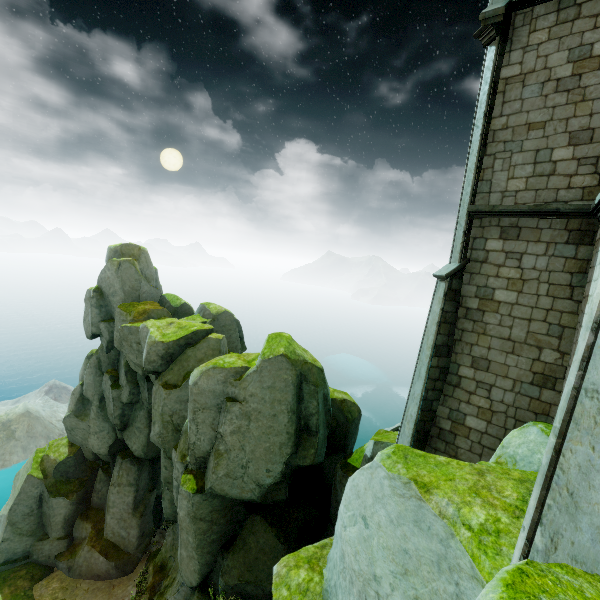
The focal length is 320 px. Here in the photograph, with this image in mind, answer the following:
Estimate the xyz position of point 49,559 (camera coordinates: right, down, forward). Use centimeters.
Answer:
(-1578, 1634, 1997)

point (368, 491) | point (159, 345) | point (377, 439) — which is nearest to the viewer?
point (368, 491)

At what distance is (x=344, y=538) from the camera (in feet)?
19.9

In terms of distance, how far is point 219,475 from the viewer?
1090 centimetres

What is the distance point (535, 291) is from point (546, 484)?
8266 millimetres

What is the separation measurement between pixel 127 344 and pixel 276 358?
33.0ft

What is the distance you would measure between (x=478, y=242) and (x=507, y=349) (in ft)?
10.6

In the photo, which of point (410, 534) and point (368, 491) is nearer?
point (410, 534)

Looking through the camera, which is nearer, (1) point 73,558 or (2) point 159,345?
(2) point 159,345

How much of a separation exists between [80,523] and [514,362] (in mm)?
26548

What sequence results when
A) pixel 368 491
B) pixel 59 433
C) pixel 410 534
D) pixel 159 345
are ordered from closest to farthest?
1. pixel 410 534
2. pixel 368 491
3. pixel 159 345
4. pixel 59 433

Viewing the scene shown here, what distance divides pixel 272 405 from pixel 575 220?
33.5 ft

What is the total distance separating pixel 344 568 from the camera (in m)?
5.85

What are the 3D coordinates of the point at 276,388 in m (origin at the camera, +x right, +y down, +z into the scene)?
(-0.82, 3.06, 11.04)

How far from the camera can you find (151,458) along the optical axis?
69.5 feet

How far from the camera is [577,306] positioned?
27.5 feet

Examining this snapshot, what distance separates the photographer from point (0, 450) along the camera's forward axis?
43298 millimetres

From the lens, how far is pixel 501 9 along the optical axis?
853 centimetres

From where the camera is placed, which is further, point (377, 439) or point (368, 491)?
point (377, 439)

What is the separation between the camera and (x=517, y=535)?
4431mm

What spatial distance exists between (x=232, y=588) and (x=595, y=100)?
58.6 feet

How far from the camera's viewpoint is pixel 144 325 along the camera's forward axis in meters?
15.5

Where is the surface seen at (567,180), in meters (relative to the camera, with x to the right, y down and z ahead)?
(6.97, -3.11, 8.40)
